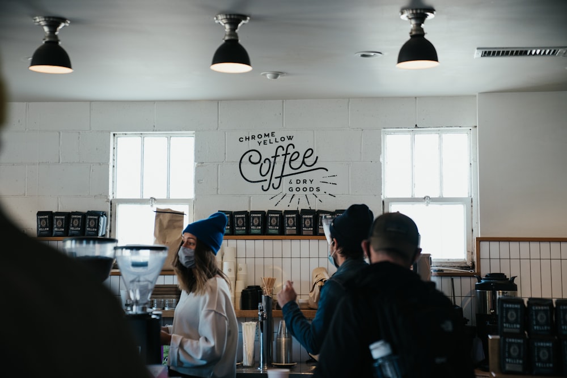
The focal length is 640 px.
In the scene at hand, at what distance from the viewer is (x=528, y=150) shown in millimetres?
5773

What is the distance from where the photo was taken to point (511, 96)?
19.1ft

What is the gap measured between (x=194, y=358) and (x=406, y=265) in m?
1.72

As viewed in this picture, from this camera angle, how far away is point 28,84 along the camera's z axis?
559 cm

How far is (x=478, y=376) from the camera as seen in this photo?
15.6 ft

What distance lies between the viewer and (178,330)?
3.59 m

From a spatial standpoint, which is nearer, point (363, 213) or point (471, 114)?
point (363, 213)

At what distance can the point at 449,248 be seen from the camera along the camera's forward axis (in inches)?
236

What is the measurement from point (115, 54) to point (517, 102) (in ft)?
11.7

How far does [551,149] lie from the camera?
18.9 ft

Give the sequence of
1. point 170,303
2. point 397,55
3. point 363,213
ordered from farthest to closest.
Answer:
point 170,303 > point 397,55 > point 363,213

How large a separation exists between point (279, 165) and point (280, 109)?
537 mm

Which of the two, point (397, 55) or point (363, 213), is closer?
point (363, 213)

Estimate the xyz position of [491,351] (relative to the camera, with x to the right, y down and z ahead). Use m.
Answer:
(1.12, 0.88, 3.44)

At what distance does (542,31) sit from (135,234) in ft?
13.4

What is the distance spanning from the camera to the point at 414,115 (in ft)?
19.9

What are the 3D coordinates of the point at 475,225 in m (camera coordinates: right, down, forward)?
(1.79, 0.34, 5.96)

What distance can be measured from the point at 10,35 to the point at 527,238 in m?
4.49

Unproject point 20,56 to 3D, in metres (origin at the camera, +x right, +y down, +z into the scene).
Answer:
(-1.93, -0.97, 4.68)

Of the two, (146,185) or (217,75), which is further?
(146,185)

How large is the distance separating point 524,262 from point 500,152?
1.02 meters

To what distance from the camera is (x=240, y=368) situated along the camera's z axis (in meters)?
5.18

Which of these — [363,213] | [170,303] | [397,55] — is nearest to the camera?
[363,213]
